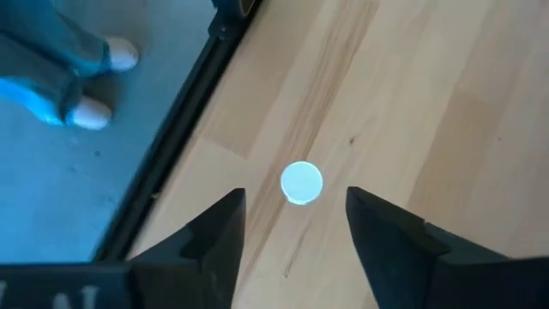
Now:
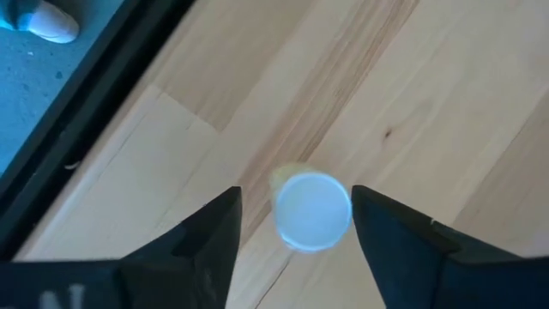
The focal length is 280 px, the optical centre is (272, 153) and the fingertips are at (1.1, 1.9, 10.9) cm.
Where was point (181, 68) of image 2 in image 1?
[216, 124]
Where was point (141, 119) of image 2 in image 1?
[196, 159]
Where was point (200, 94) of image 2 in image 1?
[230, 137]
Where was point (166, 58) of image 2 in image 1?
[206, 120]
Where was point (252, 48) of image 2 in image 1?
[257, 104]
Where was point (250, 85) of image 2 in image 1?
[259, 126]
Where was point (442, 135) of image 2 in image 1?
[387, 136]
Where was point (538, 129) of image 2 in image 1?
[452, 120]
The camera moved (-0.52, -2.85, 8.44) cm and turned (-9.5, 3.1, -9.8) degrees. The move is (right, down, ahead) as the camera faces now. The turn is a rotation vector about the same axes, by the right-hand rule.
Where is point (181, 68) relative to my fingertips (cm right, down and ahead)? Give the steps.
Same point in image 1: (216, 124)
Lens distortion: small
With the camera's turn undone = (216, 124) rotated by (9.5, -3.1, 9.8) degrees = (208, 64)
Parallax in x = 208 - 181 = 27 px
Pixels from centre = 208 - 272 = -64 px
Depth = (focal length · move right - pixels from centre · move ahead) / parallax = (280 · (-0.52) - (-64) · 8.44) / 27 = (-145.6 - (-540.16)) / 27 = 394.56 / 27 = 14.6 cm
Right of the camera = (x - centre x) · depth / focal length = (181 - 272) · 14.6 / 280 = -4.7 cm
Down from the camera = (y - centre y) · depth / focal length = (68 - 153) · 14.6 / 280 = -4.4 cm
From the fingertips = (right, down, depth) - fingertips = (-4.7, -4.4, 14.6) - (1.1, 1.9, 10.9) = (-5.8, -6.3, 3.7) cm
Between the fingers? no
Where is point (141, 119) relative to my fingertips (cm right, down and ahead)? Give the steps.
Same point in image 1: (196, 159)
Lens distortion: small
With the camera's turn undone = (196, 159) rotated by (9.5, -3.1, 9.8) degrees = (182, 97)
Parallax in x = 182 - 141 = 41 px
Pixels from centre = 182 - 272 = -90 px
Depth = (focal length · move right - pixels from centre · move ahead) / parallax = (280 · (-0.52) - (-90) · 8.44) / 41 = (-145.6 - (-759.6)) / 41 = 614 / 41 = 15.0 cm
Right of the camera = (x - centre x) · depth / focal length = (141 - 272) · 15.0 / 280 = -7.0 cm
Down from the camera = (y - centre y) · depth / focal length = (119 - 153) · 15.0 / 280 = -1.8 cm
From the fingertips = (right, down, depth) - fingertips = (-7.0, -1.8, 15.0) - (1.1, 1.9, 10.9) = (-8.1, -3.7, 4.1) cm
Between the fingers? no
